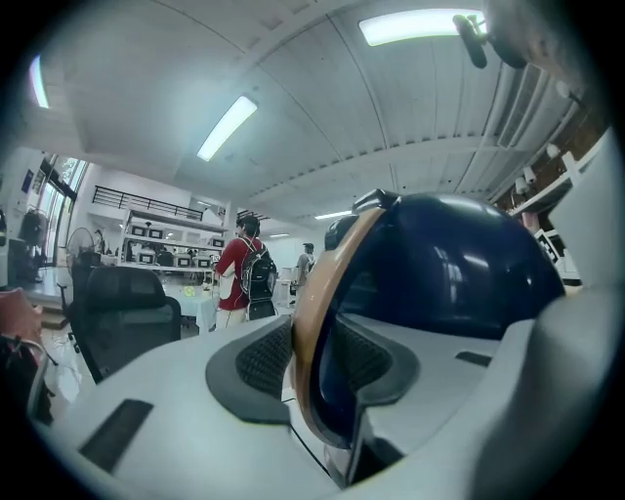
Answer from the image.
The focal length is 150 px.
Input: Depth of the spot at (403, 150) from the viewer? I need it in m.
Output: 1.75
Input: Straight-line distance, the spot at (352, 181) to the spot at (198, 177)? I need it in m.
Output: 3.20
Input: Work out how far the spot at (283, 250) is from the camera's viewpoint. I need it in m.
Output: 5.63
Input: The spot at (198, 177) is how far from the camera? I need it in m.
Output: 2.46
